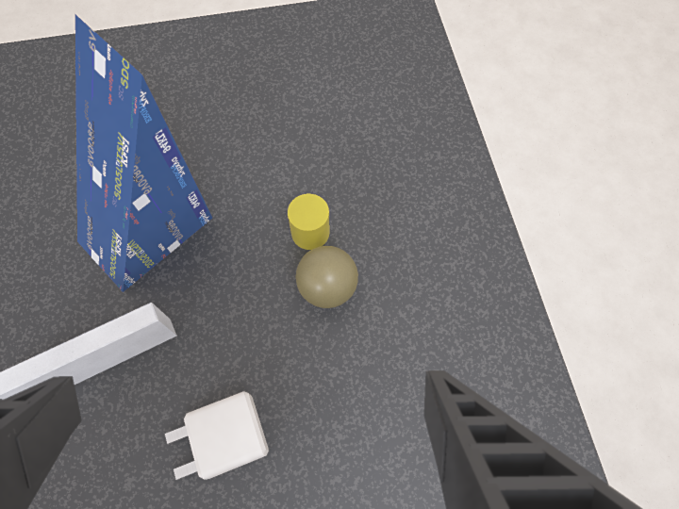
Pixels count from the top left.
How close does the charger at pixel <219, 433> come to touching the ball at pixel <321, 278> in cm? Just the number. 7
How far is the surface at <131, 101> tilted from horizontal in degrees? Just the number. 62
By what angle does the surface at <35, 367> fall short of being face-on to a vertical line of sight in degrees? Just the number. 0
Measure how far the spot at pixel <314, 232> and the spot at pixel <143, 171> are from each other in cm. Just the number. 12
